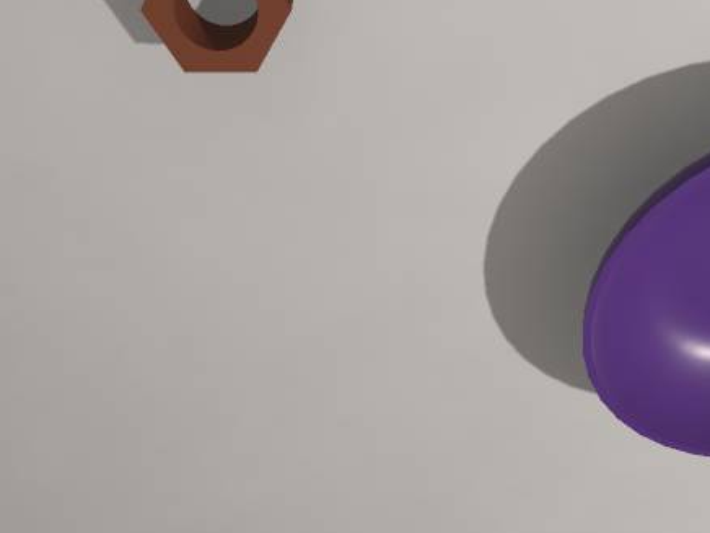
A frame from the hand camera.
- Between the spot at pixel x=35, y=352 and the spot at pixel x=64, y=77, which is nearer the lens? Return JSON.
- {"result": "spot at pixel x=64, y=77"}
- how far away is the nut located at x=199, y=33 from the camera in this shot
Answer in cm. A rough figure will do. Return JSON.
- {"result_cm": 26}
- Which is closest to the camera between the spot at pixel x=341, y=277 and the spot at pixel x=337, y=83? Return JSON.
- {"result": "spot at pixel x=337, y=83"}
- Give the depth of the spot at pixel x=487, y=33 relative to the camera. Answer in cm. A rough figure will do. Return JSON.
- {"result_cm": 28}
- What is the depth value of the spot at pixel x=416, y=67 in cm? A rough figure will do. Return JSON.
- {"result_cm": 28}
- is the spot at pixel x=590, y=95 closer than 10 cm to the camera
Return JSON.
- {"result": false}
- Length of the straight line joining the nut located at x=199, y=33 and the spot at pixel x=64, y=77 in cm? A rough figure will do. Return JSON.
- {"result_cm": 5}
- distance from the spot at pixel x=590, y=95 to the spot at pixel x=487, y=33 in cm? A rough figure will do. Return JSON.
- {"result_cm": 4}
